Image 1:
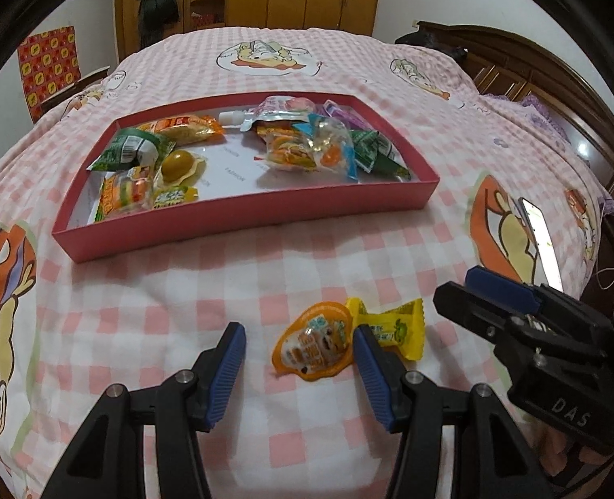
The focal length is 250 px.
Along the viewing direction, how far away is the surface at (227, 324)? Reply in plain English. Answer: Around 116 mm.
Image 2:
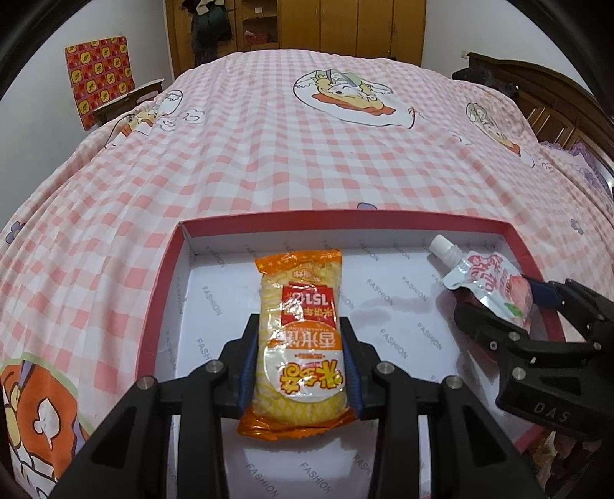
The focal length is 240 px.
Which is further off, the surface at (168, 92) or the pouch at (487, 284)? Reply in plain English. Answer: The surface at (168, 92) is more distant.
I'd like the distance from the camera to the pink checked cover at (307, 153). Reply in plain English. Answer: Looks like 251 mm.
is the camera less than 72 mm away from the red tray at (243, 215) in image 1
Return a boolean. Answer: False
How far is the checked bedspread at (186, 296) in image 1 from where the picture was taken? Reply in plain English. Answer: About 121 mm.
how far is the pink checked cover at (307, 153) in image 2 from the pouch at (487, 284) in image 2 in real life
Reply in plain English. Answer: I'd say 225 mm.
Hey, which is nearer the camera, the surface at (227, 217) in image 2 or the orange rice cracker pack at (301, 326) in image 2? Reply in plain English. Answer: The orange rice cracker pack at (301, 326) in image 2.
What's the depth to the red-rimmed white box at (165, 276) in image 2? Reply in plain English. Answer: Its depth is about 112 mm.
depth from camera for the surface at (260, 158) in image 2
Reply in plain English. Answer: Estimated at 234 mm.
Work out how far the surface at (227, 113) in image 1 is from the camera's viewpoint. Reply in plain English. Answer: Looks like 206 mm.
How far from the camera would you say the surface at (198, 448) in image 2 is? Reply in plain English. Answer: Looks like 42 mm.
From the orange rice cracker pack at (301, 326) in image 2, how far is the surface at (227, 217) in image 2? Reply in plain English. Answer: 77 mm
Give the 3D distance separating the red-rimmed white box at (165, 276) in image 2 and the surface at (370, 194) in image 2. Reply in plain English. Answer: It's about 181 mm.
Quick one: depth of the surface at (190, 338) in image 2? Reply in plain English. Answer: Estimated at 117 mm.
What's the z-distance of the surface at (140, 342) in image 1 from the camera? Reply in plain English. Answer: About 102 mm.
